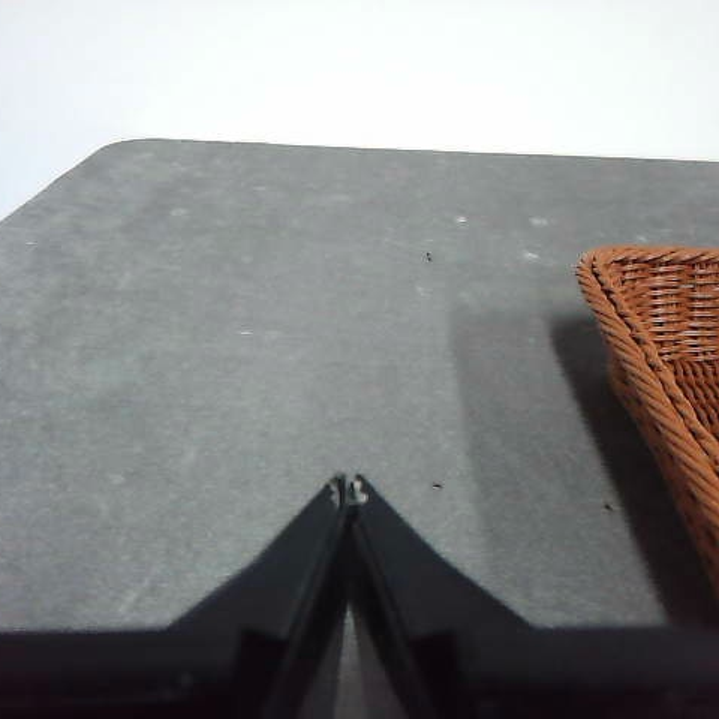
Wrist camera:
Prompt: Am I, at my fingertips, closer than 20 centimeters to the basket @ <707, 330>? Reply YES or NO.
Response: NO

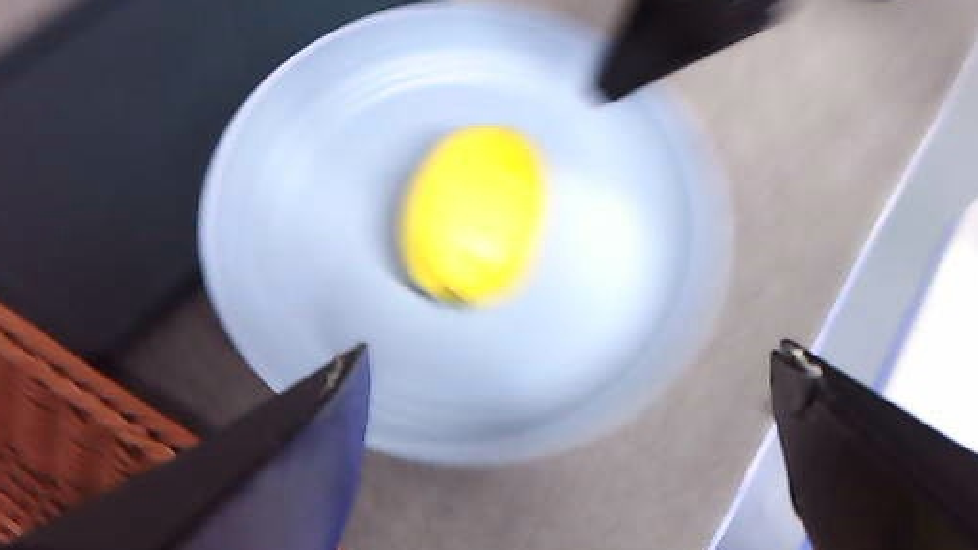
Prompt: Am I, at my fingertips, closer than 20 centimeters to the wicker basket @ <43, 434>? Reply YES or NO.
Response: NO

